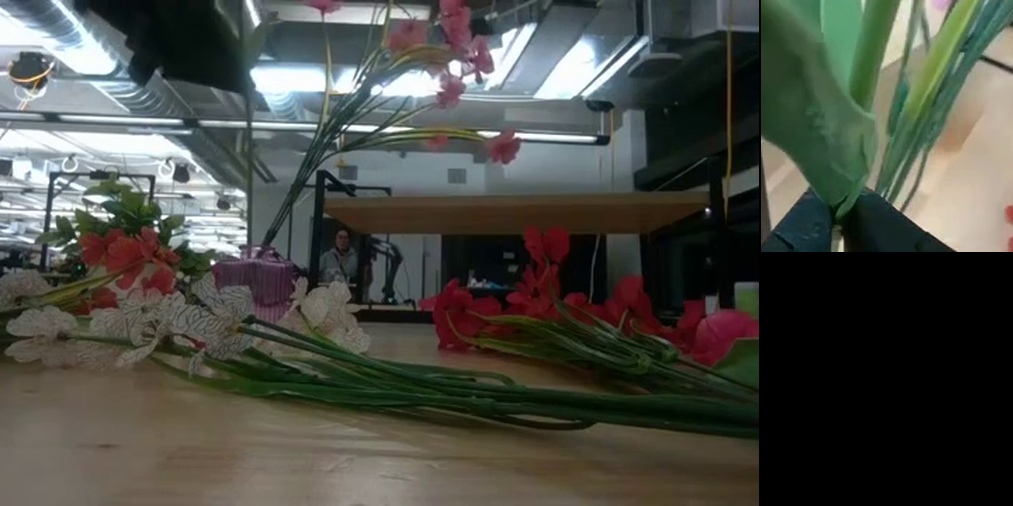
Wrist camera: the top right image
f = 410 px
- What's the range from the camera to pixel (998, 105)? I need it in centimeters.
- around 52.9 centimeters
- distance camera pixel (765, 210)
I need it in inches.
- around 10.4 inches
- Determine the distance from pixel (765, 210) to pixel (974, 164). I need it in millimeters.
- around 252 millimeters
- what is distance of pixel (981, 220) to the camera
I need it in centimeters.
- around 39.8 centimeters
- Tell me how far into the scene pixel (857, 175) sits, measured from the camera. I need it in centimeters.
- around 9.3 centimeters
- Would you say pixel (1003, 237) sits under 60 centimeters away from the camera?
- yes
